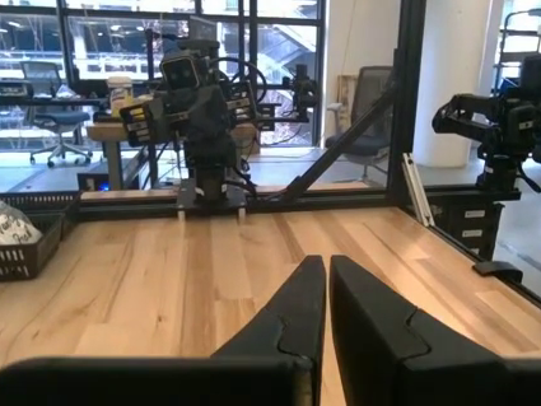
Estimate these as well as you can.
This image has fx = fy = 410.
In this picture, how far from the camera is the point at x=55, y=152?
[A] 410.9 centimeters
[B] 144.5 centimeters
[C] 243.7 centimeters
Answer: [A] 410.9 centimeters
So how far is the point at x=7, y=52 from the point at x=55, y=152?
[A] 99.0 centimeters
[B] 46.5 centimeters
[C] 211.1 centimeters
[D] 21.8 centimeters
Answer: [A] 99.0 centimeters
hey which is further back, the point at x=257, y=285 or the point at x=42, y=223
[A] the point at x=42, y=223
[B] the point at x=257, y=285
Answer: [A] the point at x=42, y=223
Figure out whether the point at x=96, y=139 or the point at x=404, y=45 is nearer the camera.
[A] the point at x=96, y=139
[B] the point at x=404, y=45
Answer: [B] the point at x=404, y=45
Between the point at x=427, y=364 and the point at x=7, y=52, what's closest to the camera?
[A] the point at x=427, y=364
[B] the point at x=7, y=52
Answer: [A] the point at x=427, y=364
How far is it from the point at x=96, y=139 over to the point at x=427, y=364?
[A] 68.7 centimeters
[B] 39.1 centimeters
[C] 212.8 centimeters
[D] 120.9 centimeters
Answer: [C] 212.8 centimeters
